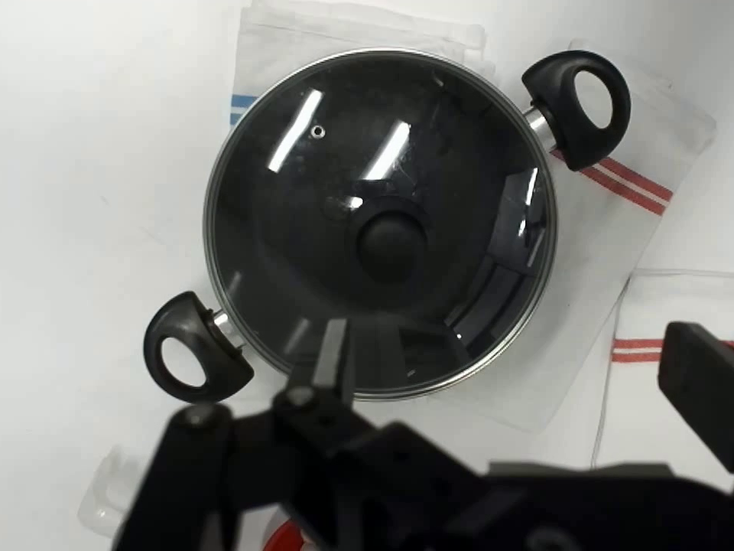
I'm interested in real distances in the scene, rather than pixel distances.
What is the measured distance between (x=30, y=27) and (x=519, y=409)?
552mm

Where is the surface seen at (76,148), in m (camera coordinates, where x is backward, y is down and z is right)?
(-0.492, -0.107, -0.245)

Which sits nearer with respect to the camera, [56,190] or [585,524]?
[585,524]

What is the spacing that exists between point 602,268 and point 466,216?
200 mm

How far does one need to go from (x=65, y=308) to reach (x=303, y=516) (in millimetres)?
481

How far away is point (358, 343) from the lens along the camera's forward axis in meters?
0.41

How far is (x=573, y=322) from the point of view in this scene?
1.775 feet

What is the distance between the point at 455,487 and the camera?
0.08 metres

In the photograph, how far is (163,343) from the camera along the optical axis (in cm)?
43.9

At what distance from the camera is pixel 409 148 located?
398 millimetres

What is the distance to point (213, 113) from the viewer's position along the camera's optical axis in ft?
1.60

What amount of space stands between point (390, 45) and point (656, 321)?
0.37 meters

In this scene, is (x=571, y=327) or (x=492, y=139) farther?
(x=571, y=327)

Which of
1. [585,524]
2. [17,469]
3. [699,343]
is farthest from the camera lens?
[17,469]

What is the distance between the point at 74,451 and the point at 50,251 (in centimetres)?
19.2

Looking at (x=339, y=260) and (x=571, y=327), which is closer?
(x=339, y=260)

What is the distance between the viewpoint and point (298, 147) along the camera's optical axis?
39.9 centimetres

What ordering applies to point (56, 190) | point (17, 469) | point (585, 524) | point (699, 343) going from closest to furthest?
1. point (585, 524)
2. point (699, 343)
3. point (56, 190)
4. point (17, 469)

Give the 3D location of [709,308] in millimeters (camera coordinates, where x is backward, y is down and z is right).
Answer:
(-544, 33, 343)

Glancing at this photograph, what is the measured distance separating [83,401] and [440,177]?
39.3cm

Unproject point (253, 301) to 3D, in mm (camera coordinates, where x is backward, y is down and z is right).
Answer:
(-411, 19, -82)

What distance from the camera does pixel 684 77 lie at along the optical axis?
492mm

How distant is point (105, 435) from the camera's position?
0.55 meters
